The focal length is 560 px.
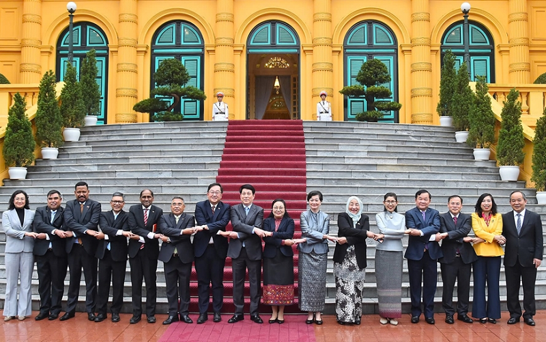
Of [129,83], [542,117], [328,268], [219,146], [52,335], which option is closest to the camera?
[52,335]

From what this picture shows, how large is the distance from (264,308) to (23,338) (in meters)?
3.10

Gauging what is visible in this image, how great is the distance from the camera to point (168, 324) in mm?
7332

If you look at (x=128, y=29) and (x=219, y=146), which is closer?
(x=219, y=146)

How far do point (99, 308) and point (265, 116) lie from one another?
20206 millimetres

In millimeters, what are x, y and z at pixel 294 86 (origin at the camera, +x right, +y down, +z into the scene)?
(899, -3526, 23359)

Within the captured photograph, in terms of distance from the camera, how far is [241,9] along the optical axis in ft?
65.9

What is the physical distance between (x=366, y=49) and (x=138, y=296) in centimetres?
1484

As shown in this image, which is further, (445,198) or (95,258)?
(445,198)

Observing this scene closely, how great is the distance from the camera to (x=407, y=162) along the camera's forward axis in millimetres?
12555

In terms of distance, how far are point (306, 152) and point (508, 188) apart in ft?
14.5

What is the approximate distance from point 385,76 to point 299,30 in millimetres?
4099

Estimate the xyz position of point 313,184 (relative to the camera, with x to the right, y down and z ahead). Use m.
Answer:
(0.84, 0.27, 11.50)

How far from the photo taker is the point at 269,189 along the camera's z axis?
37.4 feet

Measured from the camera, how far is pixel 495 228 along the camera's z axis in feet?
24.6

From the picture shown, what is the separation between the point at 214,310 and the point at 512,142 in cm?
757

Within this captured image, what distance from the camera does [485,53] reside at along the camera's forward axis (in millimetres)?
20141

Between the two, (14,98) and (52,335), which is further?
(14,98)

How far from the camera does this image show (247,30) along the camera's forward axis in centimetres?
2012

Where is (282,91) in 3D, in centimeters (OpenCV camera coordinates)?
(41, -329, 2331)

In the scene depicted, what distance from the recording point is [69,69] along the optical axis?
46.8 feet

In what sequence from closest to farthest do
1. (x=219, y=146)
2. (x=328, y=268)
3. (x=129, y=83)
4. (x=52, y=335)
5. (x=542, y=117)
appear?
(x=52, y=335) < (x=328, y=268) < (x=542, y=117) < (x=219, y=146) < (x=129, y=83)

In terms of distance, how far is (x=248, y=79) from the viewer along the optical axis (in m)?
20.9
